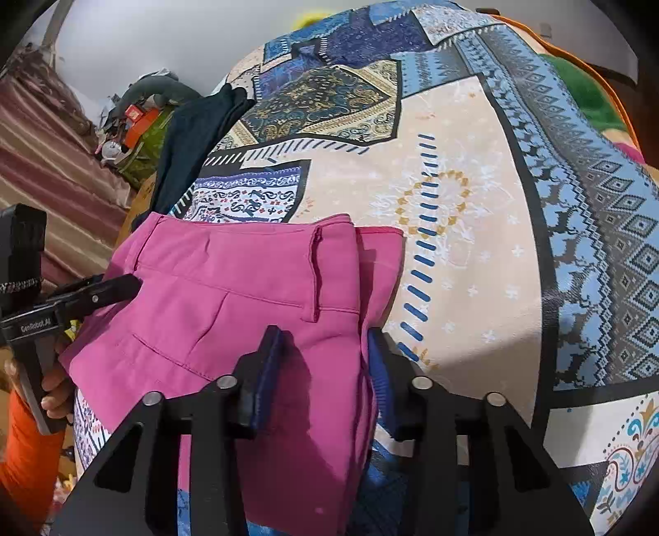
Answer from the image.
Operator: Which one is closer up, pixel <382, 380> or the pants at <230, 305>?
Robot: pixel <382, 380>
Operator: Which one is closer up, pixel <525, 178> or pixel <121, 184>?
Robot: pixel <525, 178>
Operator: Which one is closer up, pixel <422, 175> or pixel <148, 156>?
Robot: pixel <422, 175>
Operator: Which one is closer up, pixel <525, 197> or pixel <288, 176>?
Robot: pixel <525, 197>
